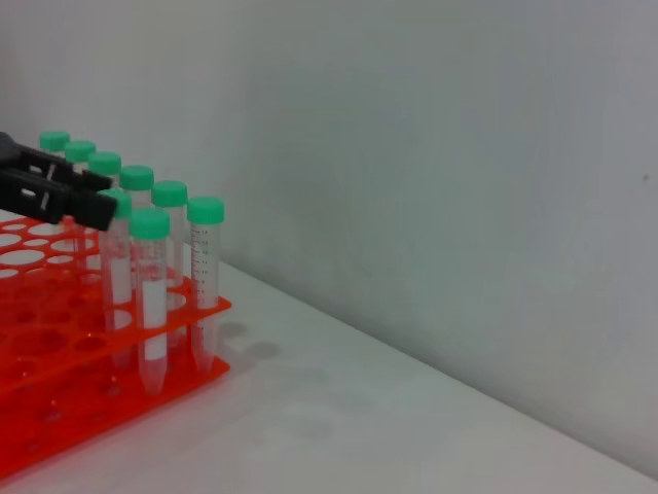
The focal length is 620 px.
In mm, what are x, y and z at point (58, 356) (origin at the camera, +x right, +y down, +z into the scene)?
(-151, 59, 341)

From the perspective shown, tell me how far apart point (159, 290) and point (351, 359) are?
16.0 cm

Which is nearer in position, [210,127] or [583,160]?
[583,160]

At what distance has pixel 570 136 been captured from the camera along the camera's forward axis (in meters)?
0.353

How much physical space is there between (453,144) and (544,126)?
59 millimetres

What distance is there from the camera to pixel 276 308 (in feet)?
1.697

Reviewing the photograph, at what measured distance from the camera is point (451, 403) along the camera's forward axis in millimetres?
418

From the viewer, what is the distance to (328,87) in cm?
45.2

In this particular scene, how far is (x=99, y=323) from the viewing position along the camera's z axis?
1.276 feet

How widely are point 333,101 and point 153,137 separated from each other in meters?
0.232

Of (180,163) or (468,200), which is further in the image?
(180,163)

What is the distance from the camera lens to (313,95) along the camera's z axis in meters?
0.463

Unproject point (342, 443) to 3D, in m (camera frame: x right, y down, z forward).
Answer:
(0.004, 0.116, 0.373)

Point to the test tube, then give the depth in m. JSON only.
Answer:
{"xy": [116, 270], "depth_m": 0.369}

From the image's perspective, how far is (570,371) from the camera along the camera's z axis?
39.5cm

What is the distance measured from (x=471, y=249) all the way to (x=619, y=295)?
94 mm

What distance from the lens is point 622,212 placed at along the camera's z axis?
347 millimetres

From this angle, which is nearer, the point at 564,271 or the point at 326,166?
the point at 564,271
